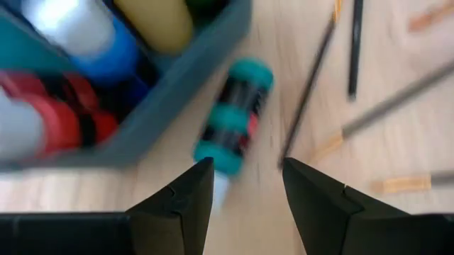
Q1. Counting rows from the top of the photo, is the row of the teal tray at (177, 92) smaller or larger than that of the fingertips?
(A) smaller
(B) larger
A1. A

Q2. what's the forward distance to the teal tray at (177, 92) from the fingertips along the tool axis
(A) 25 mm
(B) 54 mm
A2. B

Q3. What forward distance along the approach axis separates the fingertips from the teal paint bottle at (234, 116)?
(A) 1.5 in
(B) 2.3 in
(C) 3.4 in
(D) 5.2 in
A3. A

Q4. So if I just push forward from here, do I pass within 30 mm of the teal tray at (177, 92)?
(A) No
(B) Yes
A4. A

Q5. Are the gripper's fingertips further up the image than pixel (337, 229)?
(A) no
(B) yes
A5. B

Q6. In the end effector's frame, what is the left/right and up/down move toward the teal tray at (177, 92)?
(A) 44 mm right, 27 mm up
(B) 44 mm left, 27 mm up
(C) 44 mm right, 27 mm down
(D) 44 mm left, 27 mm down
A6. B

